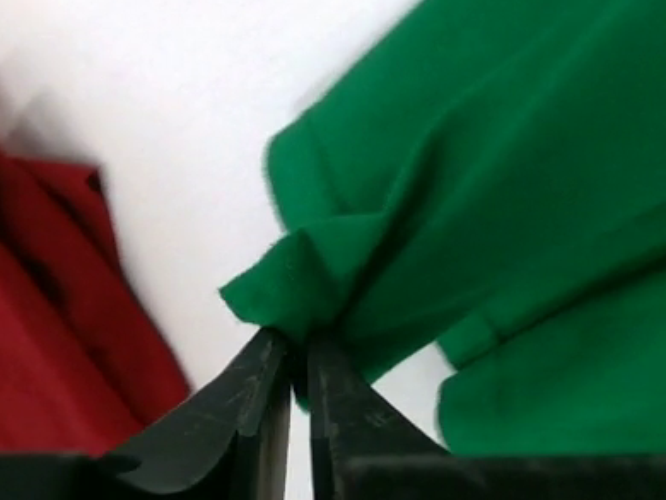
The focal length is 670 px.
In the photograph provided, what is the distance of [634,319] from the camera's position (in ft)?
0.49

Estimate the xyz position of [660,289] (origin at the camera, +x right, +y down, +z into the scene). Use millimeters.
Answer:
(72, 9, 147)

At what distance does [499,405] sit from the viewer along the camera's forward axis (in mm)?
173

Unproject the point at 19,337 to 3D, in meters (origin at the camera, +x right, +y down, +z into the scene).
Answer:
(-0.119, 0.033, 0.251)

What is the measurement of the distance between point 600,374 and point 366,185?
0.239ft

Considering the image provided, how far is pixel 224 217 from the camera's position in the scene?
0.747ft

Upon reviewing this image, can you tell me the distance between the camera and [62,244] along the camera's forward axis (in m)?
0.26

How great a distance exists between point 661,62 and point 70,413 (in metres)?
0.24

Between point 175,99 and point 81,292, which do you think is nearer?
point 175,99

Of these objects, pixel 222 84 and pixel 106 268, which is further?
pixel 106 268

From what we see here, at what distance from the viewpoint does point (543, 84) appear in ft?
0.46

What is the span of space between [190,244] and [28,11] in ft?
0.34

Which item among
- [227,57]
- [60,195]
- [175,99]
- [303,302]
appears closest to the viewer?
[303,302]

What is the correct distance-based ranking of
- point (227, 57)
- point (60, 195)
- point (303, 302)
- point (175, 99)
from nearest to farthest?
1. point (303, 302)
2. point (227, 57)
3. point (175, 99)
4. point (60, 195)

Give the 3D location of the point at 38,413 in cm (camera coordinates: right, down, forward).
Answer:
(-12.3, 6.8, 27.5)

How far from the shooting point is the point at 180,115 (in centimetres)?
21.8

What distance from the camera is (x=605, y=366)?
156 mm

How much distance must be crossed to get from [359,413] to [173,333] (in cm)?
20.3

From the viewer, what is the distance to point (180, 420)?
87 mm

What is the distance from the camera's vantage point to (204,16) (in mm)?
194

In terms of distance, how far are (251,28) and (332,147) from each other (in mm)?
42

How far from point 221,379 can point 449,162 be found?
7.7 cm

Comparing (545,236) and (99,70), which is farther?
(99,70)
